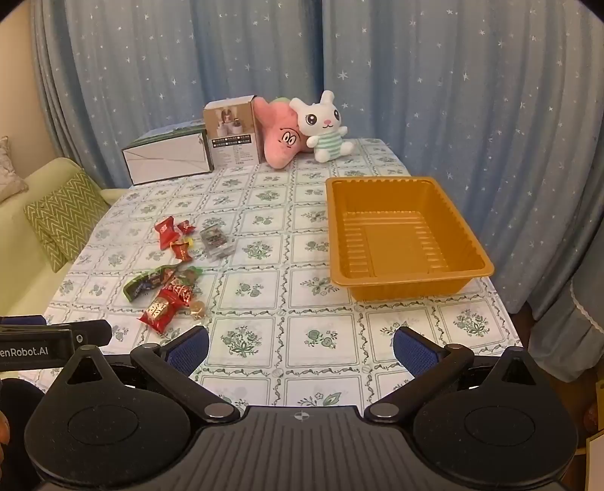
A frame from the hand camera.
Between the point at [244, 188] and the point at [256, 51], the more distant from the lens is the point at [256, 51].
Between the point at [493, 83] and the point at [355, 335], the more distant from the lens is the point at [493, 83].
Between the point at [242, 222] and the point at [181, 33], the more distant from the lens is the point at [181, 33].
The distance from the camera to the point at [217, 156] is 725 mm.
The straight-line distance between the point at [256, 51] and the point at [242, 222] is 677 mm.
